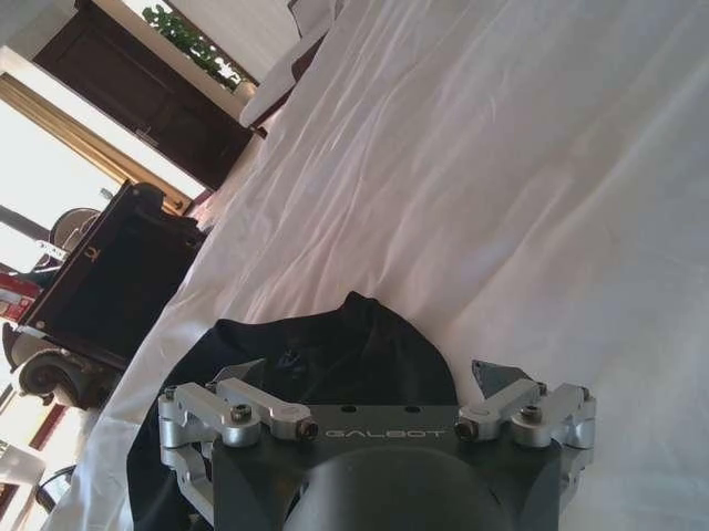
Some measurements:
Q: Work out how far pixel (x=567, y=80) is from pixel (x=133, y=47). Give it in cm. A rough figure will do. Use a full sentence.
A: Taking depth into account, pixel (x=567, y=80) and pixel (x=133, y=47) are 519 cm apart.
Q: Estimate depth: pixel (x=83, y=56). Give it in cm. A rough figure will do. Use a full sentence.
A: Along the camera's viewing axis, pixel (x=83, y=56) is 414 cm out.
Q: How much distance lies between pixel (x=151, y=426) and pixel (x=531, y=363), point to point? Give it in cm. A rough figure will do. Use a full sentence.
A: Going straight from pixel (x=151, y=426) to pixel (x=531, y=363) covers 39 cm.
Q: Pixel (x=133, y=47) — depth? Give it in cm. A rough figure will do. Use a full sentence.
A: Along the camera's viewing axis, pixel (x=133, y=47) is 441 cm out.
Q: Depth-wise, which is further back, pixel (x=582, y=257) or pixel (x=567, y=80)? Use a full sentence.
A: Of the pair pixel (x=582, y=257) and pixel (x=567, y=80), the one farther out is pixel (x=567, y=80).
